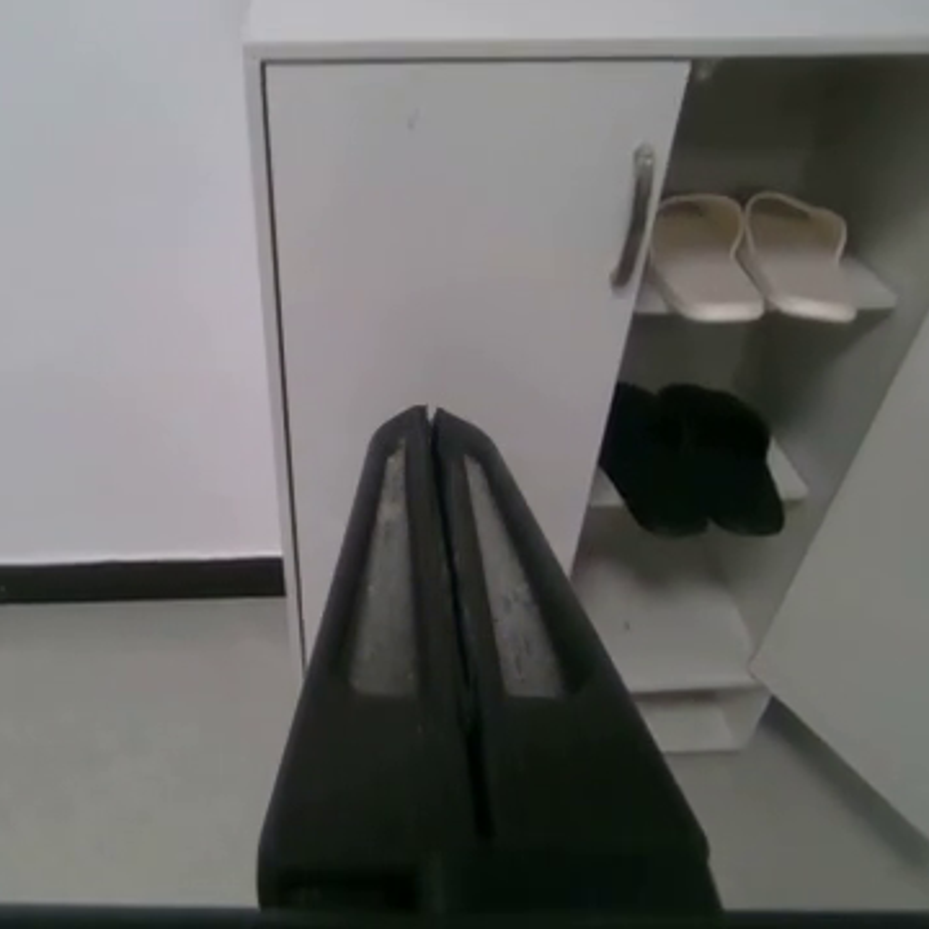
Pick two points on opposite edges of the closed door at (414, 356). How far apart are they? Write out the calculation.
Real span ≈ 23.1 cm
Opposite edges: (285, 358), (620, 354)
Span in pixels = √((620 - 285)² + (358 - 354)²) = 335 px
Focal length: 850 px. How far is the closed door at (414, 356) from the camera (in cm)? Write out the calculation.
Depth = focal length × real span / span in pixels = 850 × 23.1 / 335 = 58.6 cm
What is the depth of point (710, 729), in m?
0.974
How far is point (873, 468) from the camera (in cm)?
68.1
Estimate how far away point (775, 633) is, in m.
0.826
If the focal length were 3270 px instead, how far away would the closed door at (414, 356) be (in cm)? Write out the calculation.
Depth = focal length × real span / span in pixels = 3270 × 23.1 / 335 = 225.5 cm
